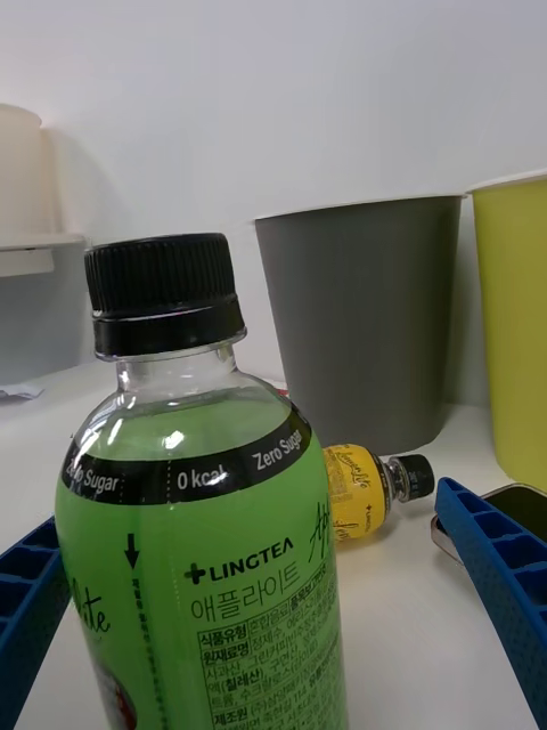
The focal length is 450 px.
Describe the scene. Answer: A green drink bottle with a black cap stands up close on a white surface, with a yellow bottle lying on its side behind it. A gray bin and a yellow-green bin stand near a white wall. Blue gripper fingers show at both sides, and a pale container is at the upper left.
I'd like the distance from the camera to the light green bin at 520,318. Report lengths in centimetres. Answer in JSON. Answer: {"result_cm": 31.3}
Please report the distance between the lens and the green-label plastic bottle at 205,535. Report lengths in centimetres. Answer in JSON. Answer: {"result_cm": 9.7}
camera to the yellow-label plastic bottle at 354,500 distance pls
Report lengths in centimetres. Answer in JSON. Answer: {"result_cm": 28.9}
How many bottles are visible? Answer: There are two bottles visible.
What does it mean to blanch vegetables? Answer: Boil briefly, then cool in ice water
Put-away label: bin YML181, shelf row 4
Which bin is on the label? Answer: YML181
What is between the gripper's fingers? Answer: A green drink bottle
